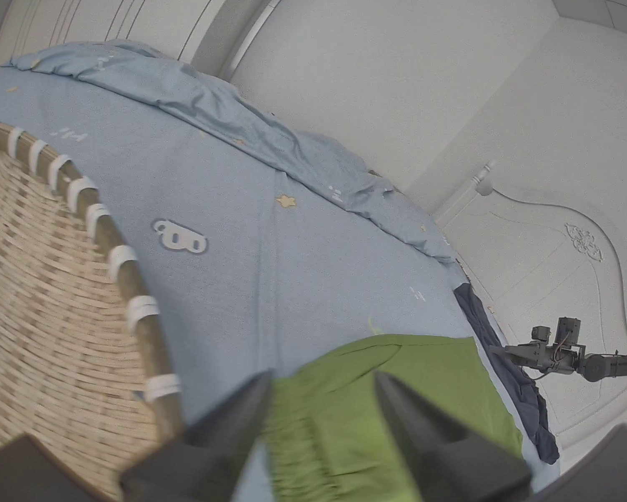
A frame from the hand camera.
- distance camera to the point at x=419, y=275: 48 centimeters.
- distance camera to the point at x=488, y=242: 92 centimeters.
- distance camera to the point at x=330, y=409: 11 centimeters.
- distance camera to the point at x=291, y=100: 119 centimeters.
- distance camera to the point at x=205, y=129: 36 centimeters.
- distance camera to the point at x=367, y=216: 53 centimeters.
